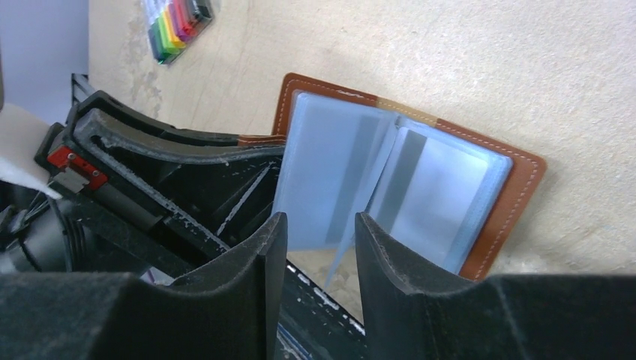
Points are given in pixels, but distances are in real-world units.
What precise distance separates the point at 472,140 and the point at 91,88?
1.969ft

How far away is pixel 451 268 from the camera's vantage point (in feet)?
0.570

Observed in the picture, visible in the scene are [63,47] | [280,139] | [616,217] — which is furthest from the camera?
[63,47]

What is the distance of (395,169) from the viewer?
0.192 meters

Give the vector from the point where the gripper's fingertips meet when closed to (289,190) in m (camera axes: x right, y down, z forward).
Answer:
(-0.017, -0.013, 0.025)

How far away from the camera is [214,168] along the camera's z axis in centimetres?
16.7

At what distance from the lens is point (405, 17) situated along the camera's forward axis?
0.187 metres

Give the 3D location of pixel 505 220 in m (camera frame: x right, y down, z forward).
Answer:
(0.089, 0.017, 0.158)

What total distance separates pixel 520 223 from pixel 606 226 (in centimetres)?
3.3

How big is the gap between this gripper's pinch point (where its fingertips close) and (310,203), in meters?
0.035

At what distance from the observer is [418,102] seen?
189mm

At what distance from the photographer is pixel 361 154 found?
18.7 cm

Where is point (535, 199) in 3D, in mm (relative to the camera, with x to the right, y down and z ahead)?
(103, 7, 158)

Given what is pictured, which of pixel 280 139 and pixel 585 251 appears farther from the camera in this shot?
pixel 280 139

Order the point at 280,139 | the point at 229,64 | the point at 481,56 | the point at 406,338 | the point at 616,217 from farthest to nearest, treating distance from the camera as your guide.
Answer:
the point at 229,64 → the point at 280,139 → the point at 481,56 → the point at 616,217 → the point at 406,338

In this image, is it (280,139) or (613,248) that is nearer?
(613,248)

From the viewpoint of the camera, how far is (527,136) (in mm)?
157

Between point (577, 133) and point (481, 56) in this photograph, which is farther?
point (481, 56)

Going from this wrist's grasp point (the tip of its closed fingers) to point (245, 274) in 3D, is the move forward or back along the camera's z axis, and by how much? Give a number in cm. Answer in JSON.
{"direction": "back", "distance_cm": 7.1}

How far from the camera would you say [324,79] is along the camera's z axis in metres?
0.229

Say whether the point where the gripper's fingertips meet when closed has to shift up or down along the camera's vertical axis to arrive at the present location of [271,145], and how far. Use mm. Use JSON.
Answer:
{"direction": "up", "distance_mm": 39}

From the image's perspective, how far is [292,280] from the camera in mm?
275

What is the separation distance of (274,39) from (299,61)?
33 mm

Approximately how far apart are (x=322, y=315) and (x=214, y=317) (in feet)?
0.729

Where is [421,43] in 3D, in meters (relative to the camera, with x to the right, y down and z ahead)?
(0.055, -0.080, 0.183)

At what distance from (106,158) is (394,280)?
0.391 ft
